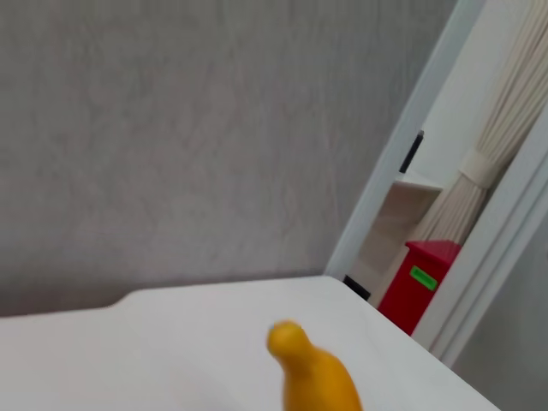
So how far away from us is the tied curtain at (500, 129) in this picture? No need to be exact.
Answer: 1.8 m.
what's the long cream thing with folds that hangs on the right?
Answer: it's a curtain, gathered and tied back.
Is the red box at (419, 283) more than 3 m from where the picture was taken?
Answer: No.
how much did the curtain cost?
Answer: can't tell from a photo
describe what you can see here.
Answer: a plain white surface sits in front of a grey wall or panel, with a blurry yellow-orange object poking up at the bottom. on the right, past a pale frame, there's a red box-like thing with a green label and a cream curtain that's tied back.
